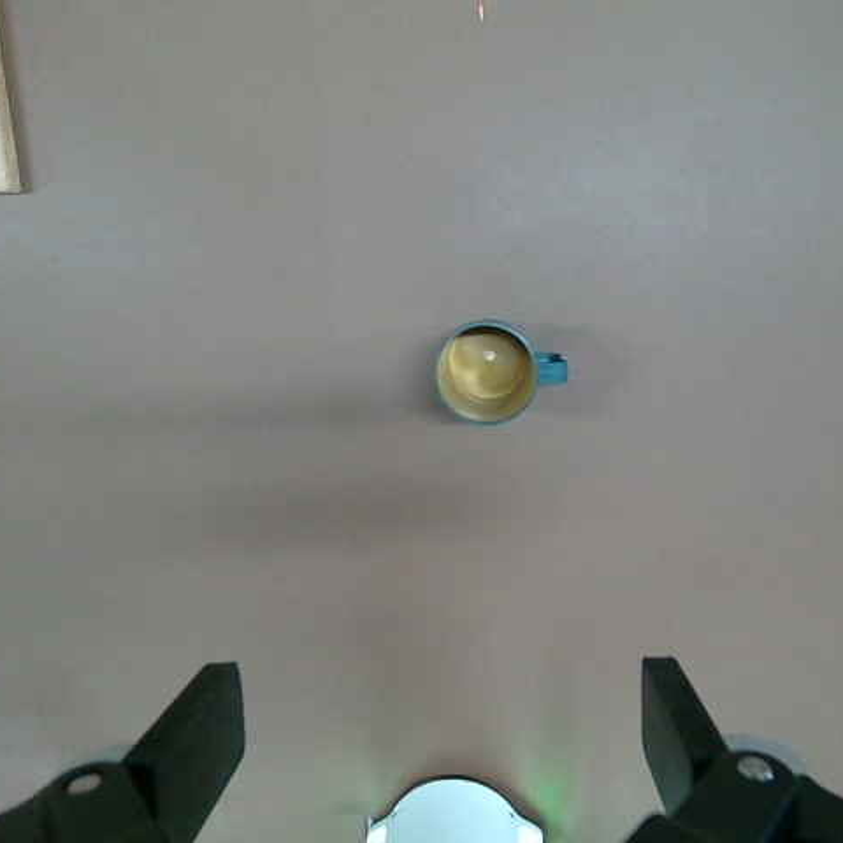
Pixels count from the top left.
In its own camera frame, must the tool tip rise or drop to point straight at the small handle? up
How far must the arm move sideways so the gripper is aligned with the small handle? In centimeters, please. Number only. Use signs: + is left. -7
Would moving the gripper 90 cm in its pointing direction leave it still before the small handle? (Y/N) N
